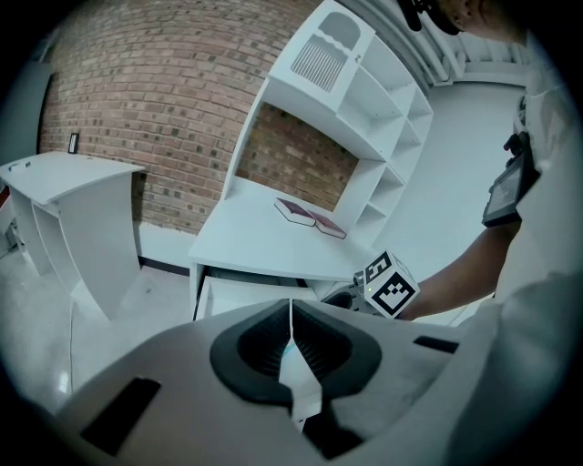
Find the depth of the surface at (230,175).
48 centimeters

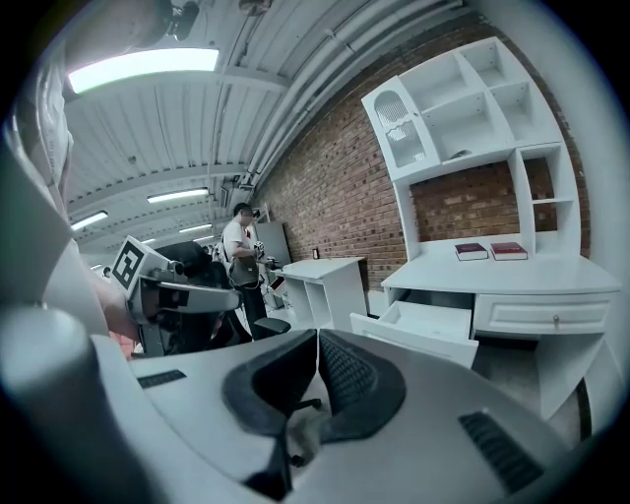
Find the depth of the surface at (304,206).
208 centimeters

